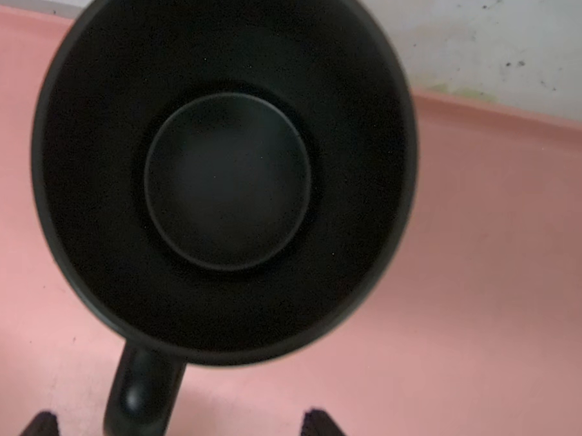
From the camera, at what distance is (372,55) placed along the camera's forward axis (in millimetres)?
94

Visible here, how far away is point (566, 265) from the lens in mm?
201

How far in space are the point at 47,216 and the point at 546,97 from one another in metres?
0.197

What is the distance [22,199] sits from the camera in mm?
172

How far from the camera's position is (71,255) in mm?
86

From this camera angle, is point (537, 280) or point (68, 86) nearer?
point (68, 86)

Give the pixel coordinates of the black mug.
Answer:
[226,153]

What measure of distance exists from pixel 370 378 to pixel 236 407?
5.5 cm

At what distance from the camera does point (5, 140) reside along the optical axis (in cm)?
17.0

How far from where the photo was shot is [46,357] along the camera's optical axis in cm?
17.4

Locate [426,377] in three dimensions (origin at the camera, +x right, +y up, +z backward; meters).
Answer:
(0.050, -0.058, -0.194)

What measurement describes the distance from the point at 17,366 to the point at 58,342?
0.022 m

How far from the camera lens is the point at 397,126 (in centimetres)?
9.5

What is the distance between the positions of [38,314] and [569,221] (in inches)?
8.60

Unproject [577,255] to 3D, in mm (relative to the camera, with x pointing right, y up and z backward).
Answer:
(105, -12, -201)

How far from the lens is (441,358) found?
19.5 centimetres

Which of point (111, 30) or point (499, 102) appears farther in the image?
point (499, 102)
